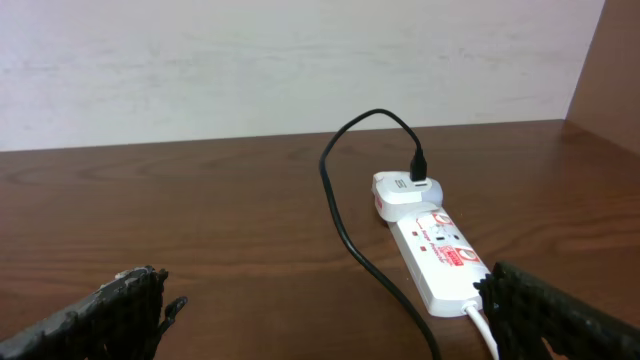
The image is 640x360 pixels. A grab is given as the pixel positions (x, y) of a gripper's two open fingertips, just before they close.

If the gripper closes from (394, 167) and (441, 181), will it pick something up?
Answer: Yes

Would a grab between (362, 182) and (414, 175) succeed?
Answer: No

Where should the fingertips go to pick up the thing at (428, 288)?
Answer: [[387, 242], [463, 230]]

